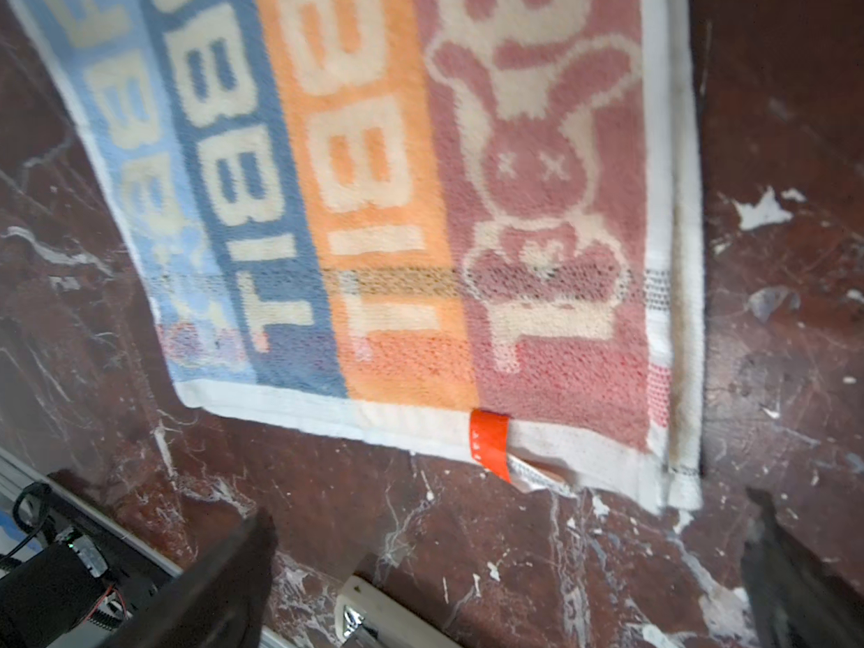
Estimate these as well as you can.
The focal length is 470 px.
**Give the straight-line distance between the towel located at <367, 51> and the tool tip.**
13.1 centimeters away.

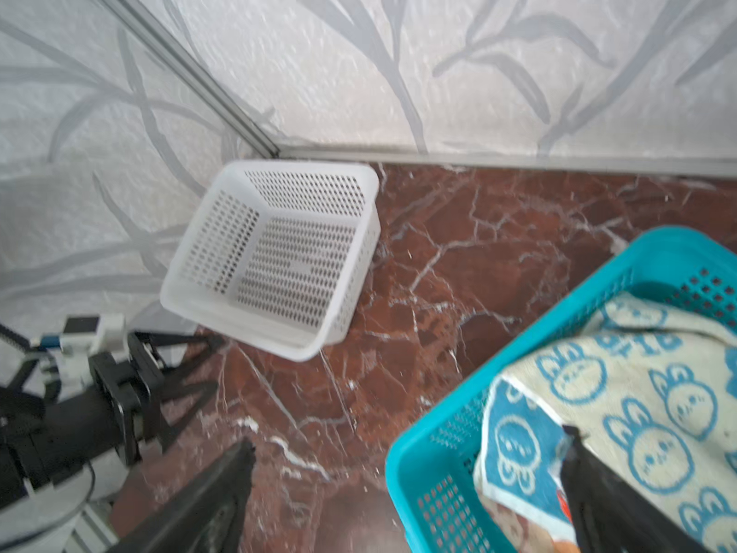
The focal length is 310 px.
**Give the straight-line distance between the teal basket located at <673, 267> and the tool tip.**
32.9 centimeters away.

